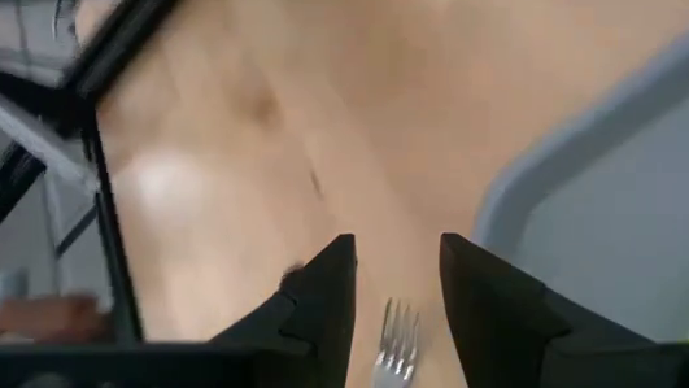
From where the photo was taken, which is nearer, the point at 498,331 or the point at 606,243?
the point at 498,331

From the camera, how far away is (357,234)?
0.926ft

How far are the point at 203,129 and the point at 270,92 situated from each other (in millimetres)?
88

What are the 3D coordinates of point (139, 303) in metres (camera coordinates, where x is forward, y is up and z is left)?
(0.406, -0.102, 0.193)

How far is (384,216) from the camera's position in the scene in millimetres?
273

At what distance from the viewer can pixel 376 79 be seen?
0.298 meters

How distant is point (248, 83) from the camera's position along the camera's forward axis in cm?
37.8

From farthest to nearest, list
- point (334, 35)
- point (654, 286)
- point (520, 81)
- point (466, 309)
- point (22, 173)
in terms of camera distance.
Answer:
point (22, 173) → point (334, 35) → point (520, 81) → point (654, 286) → point (466, 309)

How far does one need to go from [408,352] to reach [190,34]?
0.392 m

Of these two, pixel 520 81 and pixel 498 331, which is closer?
pixel 498 331

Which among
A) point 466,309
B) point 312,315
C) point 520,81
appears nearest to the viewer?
point 312,315

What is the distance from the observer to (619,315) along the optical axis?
0.627 feet

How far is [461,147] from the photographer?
9.92 inches

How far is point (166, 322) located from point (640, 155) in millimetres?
374

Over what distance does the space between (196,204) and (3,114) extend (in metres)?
0.279

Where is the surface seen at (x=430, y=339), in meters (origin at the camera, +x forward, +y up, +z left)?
(0.241, -0.083, -0.049)

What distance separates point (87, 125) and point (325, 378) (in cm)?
59.0

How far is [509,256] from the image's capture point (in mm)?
222

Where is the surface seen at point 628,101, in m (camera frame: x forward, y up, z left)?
(0.193, 0.045, -0.138)

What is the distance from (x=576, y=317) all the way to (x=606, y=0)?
0.231 m

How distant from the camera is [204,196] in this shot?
381 millimetres

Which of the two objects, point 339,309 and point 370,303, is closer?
point 339,309

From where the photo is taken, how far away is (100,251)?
457mm
